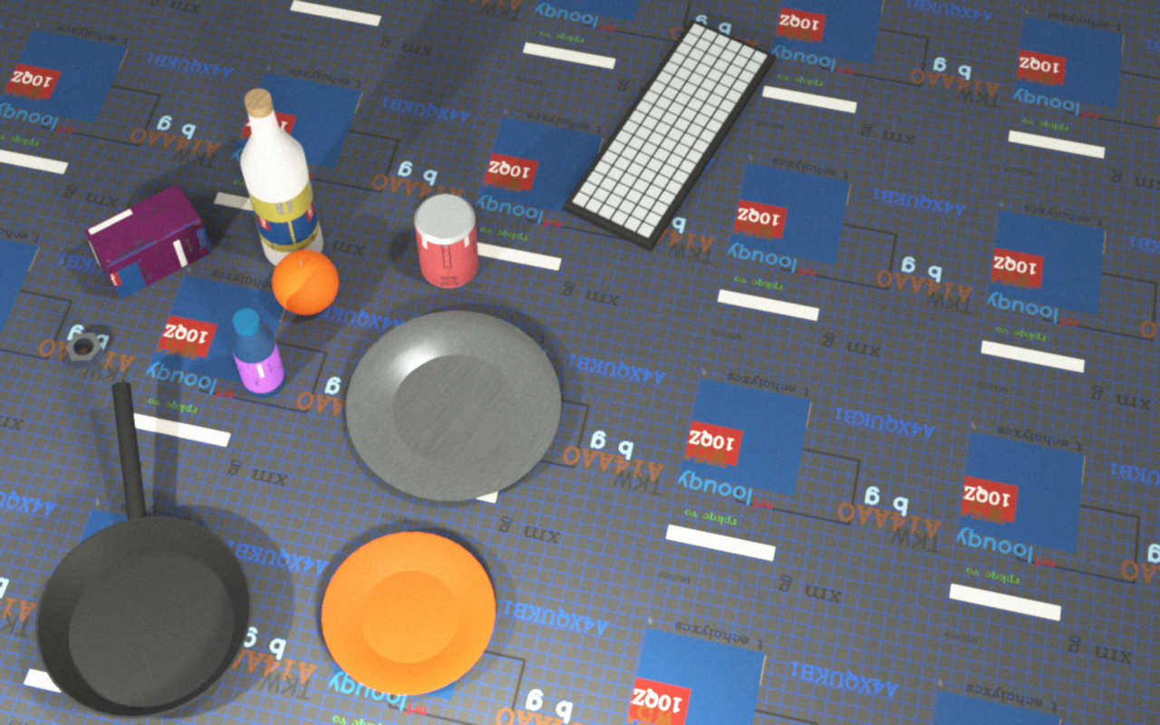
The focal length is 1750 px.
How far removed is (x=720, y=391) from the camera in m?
2.146

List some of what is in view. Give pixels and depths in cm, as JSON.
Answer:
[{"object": "pan", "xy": [142, 605], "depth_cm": 200.0}, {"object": "nut", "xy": [82, 343], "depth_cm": 216.0}]

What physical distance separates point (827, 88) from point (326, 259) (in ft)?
2.380

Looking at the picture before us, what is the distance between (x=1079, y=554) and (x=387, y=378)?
2.787 feet

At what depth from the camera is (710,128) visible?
2.320 metres

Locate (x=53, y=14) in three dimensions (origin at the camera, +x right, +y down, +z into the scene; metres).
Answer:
(-0.730, -0.483, 2.427)

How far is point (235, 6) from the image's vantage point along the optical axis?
2.436m

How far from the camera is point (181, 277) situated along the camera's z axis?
2.220m

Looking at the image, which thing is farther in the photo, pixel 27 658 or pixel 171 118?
pixel 171 118

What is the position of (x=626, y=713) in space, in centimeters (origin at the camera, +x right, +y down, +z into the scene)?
(5.2, 39.0, 194.7)

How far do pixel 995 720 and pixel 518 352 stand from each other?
70.7 cm

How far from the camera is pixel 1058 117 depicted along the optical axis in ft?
7.726

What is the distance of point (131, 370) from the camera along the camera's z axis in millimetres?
2154

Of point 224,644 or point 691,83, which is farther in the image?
point 691,83

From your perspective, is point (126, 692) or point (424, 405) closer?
point (126, 692)

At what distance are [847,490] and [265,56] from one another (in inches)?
39.00

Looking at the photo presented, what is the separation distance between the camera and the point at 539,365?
214.4 cm

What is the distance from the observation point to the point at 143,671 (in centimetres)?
196.1
